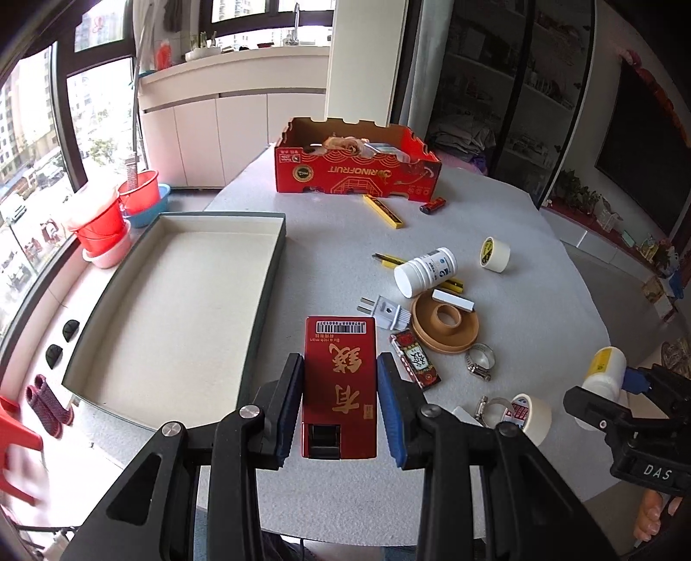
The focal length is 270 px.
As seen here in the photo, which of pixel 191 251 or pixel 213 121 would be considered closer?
pixel 191 251

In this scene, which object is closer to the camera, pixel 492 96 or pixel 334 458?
pixel 334 458

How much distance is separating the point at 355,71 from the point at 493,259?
927 millimetres

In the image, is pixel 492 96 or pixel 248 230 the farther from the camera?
pixel 492 96

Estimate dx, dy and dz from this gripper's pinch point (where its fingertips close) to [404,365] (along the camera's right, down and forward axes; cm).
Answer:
(6.4, 3.4, 11.7)

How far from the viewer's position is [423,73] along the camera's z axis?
26.14 inches

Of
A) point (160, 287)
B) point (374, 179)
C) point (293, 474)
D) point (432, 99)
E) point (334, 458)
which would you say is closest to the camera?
point (334, 458)

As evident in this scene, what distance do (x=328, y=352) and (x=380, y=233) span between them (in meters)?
0.30

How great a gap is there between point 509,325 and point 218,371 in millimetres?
347

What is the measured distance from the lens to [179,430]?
64 millimetres

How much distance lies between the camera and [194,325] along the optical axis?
0.25m

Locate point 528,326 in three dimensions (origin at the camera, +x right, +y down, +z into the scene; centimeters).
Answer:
(26.1, 4.4, 29.6)

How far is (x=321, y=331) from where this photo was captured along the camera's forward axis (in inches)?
4.89

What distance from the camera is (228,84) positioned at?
898 millimetres

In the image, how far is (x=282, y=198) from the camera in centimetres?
43.3

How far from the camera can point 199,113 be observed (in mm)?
1005

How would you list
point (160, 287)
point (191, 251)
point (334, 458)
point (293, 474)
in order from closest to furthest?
point (334, 458) → point (293, 474) → point (160, 287) → point (191, 251)

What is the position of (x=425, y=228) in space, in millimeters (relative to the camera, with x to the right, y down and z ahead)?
(142, -110, 412)

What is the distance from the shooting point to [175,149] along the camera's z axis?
117.2 centimetres

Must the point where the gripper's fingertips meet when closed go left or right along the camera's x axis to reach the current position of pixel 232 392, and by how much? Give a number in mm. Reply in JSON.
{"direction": "left", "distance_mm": 96}

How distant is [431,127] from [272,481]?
4.417 ft

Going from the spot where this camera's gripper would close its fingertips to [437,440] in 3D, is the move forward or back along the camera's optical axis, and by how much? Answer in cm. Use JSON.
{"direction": "back", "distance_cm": 6.6}

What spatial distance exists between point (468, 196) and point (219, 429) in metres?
0.62

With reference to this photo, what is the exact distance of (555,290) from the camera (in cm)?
35.1

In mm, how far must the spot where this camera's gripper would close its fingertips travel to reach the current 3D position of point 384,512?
149

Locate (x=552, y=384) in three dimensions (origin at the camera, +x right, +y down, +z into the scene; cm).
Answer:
(26.7, 11.3, 23.8)

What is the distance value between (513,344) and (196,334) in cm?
36.7
